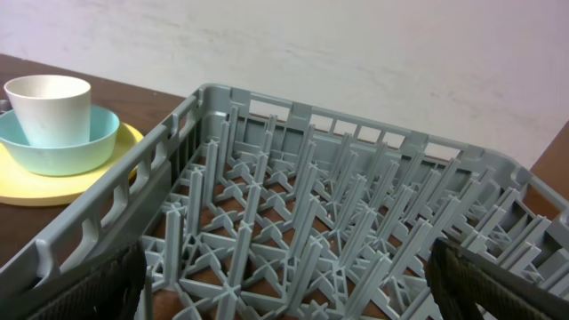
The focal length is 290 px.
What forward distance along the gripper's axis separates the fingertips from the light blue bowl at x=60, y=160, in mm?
202 mm
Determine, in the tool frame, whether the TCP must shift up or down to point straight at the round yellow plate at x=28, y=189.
Down
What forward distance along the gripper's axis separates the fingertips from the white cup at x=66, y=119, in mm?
230 mm
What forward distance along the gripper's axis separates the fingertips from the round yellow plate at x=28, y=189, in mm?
184 mm
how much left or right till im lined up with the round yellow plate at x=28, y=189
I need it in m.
0.266 m left
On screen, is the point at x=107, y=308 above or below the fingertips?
Below
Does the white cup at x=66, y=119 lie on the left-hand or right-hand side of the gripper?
Left
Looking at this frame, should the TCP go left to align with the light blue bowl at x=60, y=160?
Yes
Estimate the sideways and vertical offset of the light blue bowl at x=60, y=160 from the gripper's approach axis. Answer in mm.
237 mm left, then 57 mm down
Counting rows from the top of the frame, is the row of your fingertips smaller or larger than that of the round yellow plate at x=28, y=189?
Larger
